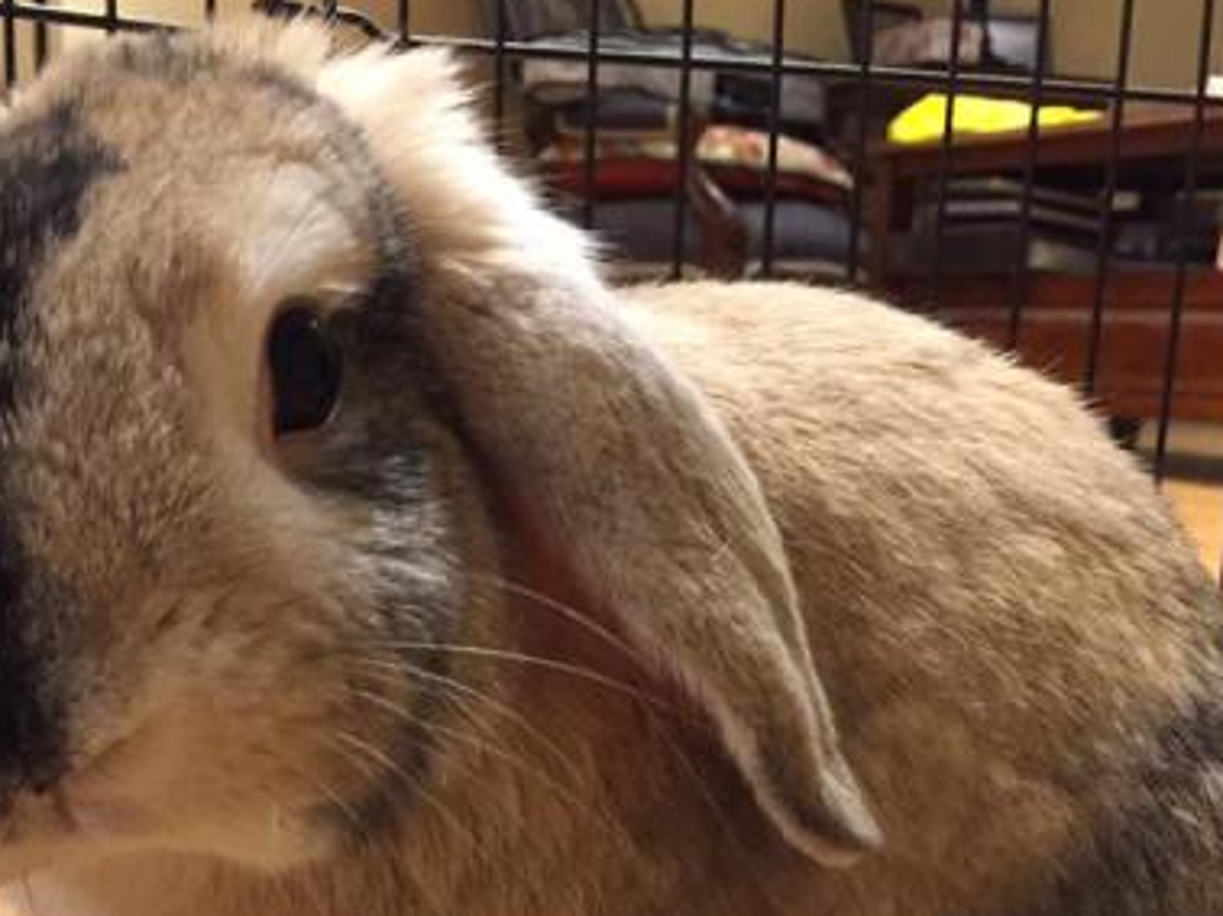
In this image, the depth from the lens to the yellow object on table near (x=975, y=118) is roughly 3.93 m.
